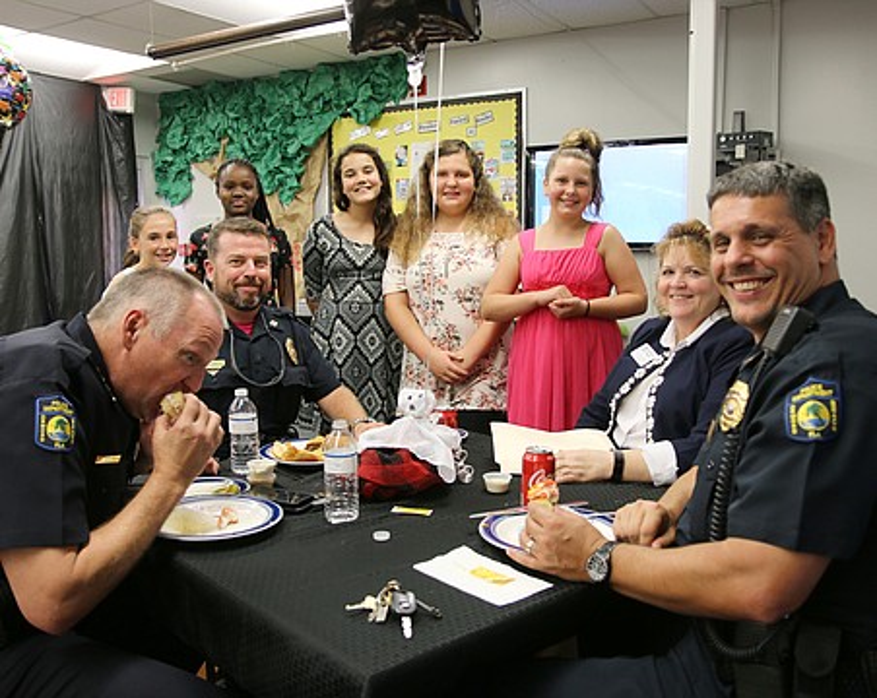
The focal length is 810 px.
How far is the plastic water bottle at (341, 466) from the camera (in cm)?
168.9
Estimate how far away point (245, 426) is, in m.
2.125
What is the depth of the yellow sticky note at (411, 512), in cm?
170.8
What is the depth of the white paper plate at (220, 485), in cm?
188.0
